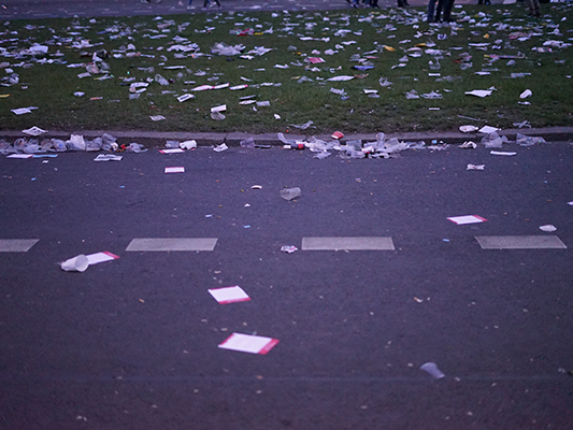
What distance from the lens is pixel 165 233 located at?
4.37 m

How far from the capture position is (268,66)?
10155 millimetres

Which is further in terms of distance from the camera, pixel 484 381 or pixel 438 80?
pixel 438 80

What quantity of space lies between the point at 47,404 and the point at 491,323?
2.19 m

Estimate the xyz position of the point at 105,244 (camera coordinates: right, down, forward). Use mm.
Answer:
(-1251, 205, 4213)

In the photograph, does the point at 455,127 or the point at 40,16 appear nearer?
the point at 455,127

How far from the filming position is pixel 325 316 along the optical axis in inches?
129

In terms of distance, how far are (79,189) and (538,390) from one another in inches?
162

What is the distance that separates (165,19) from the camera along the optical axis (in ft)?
53.9

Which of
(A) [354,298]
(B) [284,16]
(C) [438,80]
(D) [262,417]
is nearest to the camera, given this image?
(D) [262,417]

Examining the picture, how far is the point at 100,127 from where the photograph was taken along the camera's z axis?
7.01 meters

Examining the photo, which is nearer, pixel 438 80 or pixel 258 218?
pixel 258 218

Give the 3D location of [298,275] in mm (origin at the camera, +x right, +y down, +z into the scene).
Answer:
(72, 370, 3711)

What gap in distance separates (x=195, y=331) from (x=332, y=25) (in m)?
12.9

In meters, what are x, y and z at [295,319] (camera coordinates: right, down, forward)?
(0.05, 0.56, 3.24)

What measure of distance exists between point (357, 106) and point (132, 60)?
5138 millimetres

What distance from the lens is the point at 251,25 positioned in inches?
593

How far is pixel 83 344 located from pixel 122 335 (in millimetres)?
192

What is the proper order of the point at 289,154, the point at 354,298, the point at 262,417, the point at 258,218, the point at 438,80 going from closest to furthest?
the point at 262,417, the point at 354,298, the point at 258,218, the point at 289,154, the point at 438,80

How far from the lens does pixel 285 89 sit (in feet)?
27.5

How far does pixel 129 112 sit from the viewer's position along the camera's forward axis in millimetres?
7437

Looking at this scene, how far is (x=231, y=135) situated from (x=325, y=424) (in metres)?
4.64

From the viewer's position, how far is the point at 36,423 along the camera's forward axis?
2.53m
